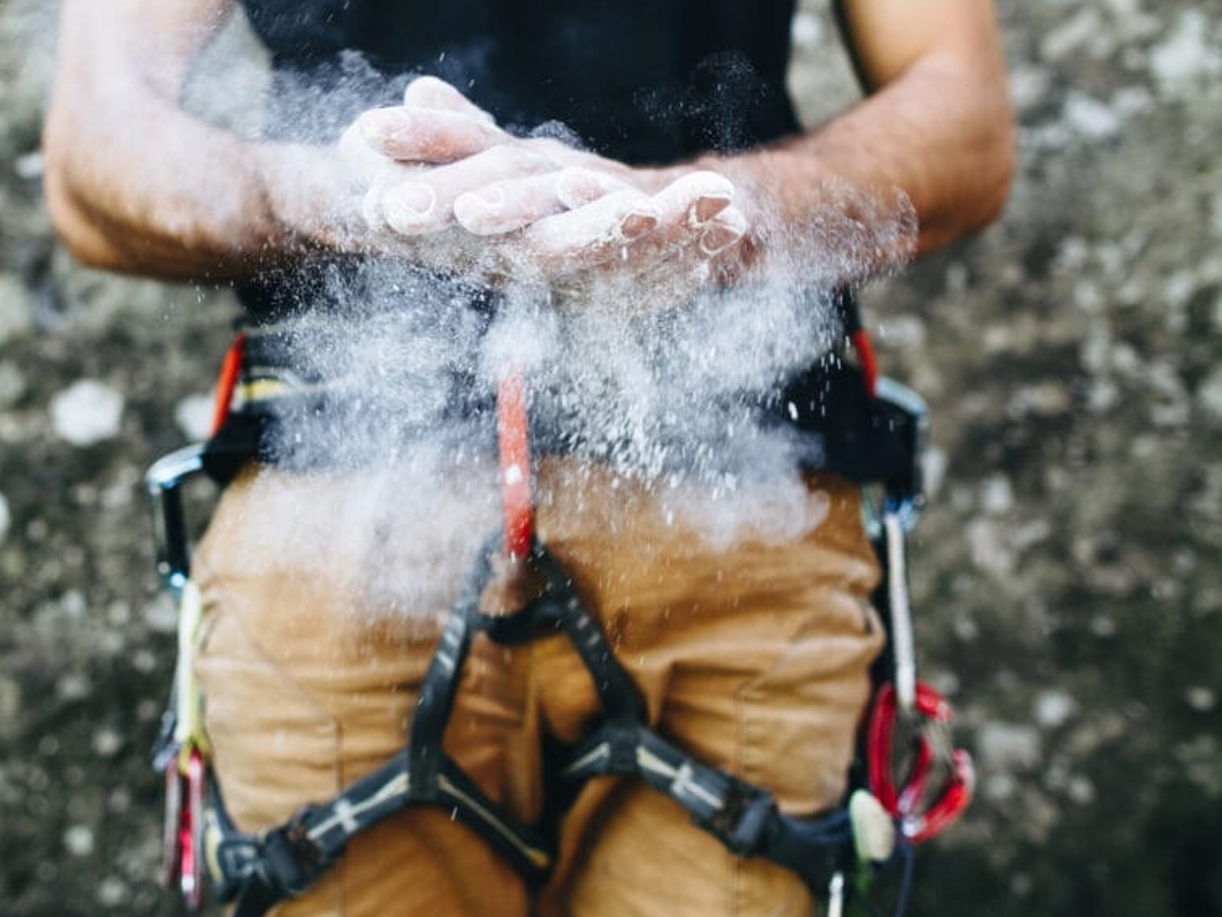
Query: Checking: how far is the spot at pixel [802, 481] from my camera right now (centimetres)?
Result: 56.6 cm
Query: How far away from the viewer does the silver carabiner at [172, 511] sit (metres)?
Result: 0.585 m
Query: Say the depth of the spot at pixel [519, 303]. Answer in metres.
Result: 0.498 m
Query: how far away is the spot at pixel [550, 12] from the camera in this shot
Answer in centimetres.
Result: 55.2 cm
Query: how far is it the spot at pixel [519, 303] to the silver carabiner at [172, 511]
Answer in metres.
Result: 0.222 m
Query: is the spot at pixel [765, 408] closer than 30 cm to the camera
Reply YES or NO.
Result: NO
